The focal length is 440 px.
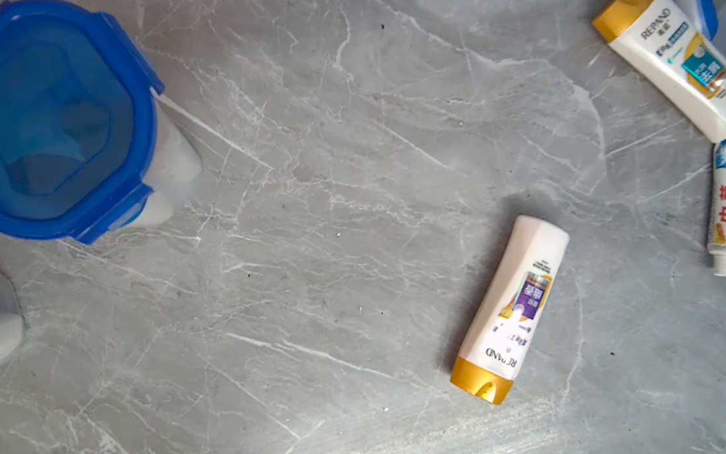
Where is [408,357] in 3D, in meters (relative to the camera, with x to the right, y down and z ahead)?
(0.030, 0.087, 0.323)

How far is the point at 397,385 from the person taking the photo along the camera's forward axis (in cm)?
32.1

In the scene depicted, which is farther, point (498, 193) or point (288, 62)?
point (498, 193)

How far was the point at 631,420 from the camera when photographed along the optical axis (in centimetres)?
35.1

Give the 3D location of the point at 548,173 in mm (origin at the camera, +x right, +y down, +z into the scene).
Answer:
(130, -36, 344)

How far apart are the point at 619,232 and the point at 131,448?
0.378m

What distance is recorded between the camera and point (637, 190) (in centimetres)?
35.6

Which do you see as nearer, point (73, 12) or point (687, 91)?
point (73, 12)

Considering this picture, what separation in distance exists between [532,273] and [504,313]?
0.030m

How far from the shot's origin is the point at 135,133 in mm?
157

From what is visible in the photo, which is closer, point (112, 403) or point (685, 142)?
point (112, 403)

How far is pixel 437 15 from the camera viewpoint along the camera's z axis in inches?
13.06

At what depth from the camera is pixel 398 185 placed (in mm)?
324

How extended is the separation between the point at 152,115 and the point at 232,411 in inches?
8.47

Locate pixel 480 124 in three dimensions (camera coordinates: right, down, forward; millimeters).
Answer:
(81, -69, 336)

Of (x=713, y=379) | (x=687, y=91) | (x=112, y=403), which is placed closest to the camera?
(x=112, y=403)

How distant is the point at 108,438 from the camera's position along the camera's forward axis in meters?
0.284

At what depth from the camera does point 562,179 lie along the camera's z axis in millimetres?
345

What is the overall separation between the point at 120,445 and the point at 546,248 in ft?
1.041

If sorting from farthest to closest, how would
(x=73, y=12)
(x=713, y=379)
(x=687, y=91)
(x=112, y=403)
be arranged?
1. (x=713, y=379)
2. (x=687, y=91)
3. (x=112, y=403)
4. (x=73, y=12)

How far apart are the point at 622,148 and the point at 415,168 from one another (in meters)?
0.151

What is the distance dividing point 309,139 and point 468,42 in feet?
0.433

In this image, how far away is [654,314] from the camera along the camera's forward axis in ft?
1.168
